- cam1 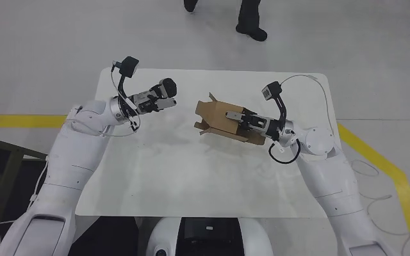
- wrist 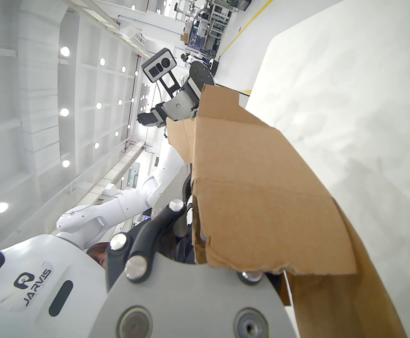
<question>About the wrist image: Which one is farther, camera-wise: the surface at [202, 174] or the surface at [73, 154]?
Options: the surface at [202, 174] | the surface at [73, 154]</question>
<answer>the surface at [73, 154]</answer>
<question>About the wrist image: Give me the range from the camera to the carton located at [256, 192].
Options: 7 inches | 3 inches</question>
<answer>3 inches</answer>
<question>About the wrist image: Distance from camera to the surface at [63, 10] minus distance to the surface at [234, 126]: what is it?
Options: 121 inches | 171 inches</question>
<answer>121 inches</answer>
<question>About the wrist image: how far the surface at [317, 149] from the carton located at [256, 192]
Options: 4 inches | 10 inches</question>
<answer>10 inches</answer>
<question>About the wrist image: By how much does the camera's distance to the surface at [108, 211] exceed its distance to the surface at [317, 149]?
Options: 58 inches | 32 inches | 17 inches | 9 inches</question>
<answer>9 inches</answer>
